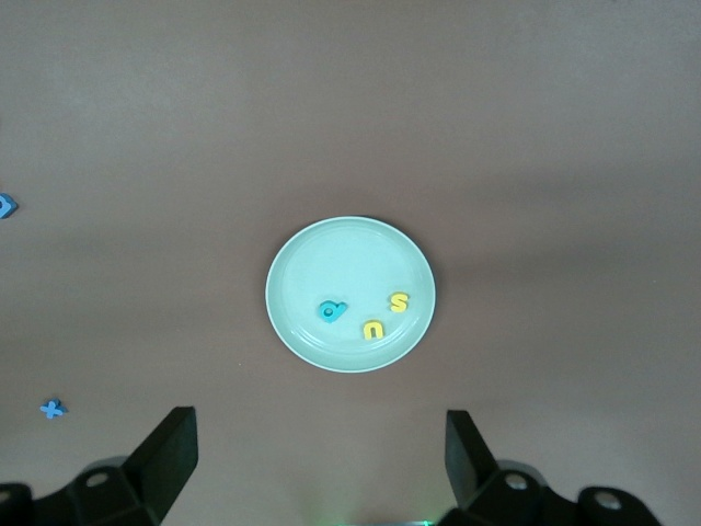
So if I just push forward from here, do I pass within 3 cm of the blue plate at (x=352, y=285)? Yes
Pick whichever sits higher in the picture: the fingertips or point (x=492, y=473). The fingertips
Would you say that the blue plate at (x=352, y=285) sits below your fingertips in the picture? No
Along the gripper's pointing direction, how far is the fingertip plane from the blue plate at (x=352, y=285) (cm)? Approx. 35.1 cm
